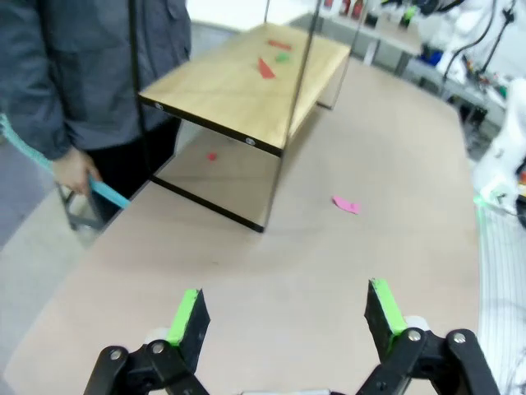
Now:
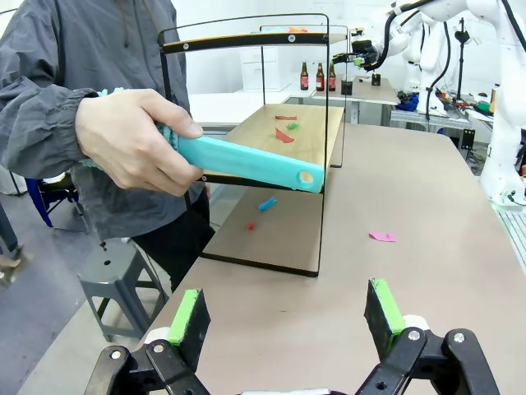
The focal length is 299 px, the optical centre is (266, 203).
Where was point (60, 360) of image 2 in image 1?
[24, 246]
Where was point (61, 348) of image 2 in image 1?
[27, 233]
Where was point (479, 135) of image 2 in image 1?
[491, 115]
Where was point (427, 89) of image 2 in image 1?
[453, 52]
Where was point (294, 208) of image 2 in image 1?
hidden
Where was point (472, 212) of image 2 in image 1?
[451, 207]
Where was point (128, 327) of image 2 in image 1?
[92, 217]
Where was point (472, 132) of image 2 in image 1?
[485, 112]
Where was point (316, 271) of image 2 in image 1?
[263, 227]
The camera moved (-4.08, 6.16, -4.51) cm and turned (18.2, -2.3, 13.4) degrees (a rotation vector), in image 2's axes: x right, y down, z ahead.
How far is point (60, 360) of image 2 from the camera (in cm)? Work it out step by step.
In image 1: (24, 246)
Lens distortion: too large to triangulate
Depth ≈ 106.1 cm
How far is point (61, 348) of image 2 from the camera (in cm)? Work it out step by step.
In image 1: (27, 233)
Lens distortion: too large to triangulate
Depth ≈ 112.0 cm
